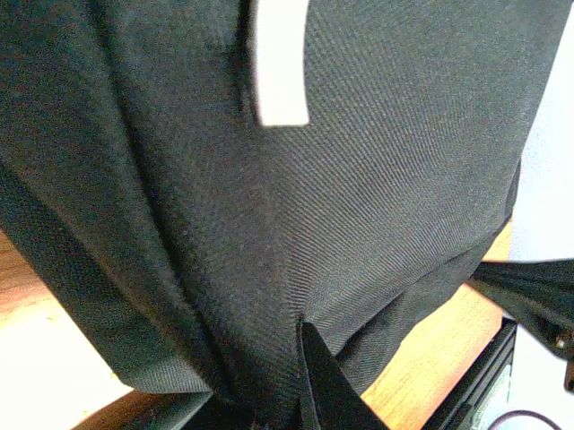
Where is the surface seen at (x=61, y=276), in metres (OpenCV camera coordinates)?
(-0.055, 0.015, 0.086)

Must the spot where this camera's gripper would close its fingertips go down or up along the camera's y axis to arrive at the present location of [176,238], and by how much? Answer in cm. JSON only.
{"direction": "up", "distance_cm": 3.0}

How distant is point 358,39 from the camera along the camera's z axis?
0.095m

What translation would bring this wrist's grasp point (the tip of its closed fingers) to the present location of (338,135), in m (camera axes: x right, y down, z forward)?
(0.015, -0.058, 0.006)

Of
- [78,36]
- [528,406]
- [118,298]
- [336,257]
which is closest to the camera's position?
[78,36]

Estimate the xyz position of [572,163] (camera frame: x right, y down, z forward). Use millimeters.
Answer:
(400, -74, 480)

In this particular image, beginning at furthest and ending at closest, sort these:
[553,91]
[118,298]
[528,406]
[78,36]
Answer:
[528,406], [553,91], [118,298], [78,36]

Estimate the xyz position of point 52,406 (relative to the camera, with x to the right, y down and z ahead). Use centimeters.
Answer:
(-7.3, 5.9, 10.9)

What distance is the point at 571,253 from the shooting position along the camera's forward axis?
0.497 metres

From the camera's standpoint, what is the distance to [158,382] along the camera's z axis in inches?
4.29

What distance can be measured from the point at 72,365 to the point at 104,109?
0.089 metres

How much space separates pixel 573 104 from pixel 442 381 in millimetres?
409

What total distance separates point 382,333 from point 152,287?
12.7 cm

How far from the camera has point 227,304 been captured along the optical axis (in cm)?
7.3

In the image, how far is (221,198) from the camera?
0.073 meters

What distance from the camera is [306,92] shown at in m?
0.090

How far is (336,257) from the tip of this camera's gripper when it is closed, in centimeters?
3.3

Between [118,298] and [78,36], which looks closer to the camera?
[78,36]

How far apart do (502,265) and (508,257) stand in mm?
326

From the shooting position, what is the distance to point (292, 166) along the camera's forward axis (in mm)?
95

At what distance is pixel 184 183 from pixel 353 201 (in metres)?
0.060

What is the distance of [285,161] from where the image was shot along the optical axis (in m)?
0.093

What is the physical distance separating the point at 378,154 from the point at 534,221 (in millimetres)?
539

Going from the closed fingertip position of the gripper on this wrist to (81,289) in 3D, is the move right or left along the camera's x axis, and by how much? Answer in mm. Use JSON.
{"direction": "left", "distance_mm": 52}

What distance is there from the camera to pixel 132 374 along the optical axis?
106 mm

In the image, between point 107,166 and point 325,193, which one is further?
point 325,193

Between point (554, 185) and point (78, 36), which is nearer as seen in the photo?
point (78, 36)
